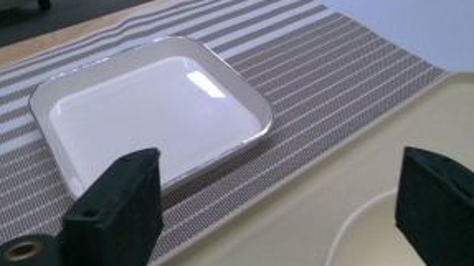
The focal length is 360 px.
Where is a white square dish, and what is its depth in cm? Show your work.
Pixel: (162, 96)
Edge pixels: (54, 153), (248, 84)
Size in pixels = √((248 − 54)² + (153 − 84)²) = 206 px
Actual size ≈ 19.4 cm
Depth = focal length × actual size / size in pixels = 360 × 19.4 / 206 = 33.9 cm
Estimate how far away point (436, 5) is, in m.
0.41
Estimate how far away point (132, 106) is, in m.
0.38
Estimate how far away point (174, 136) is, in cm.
33.0
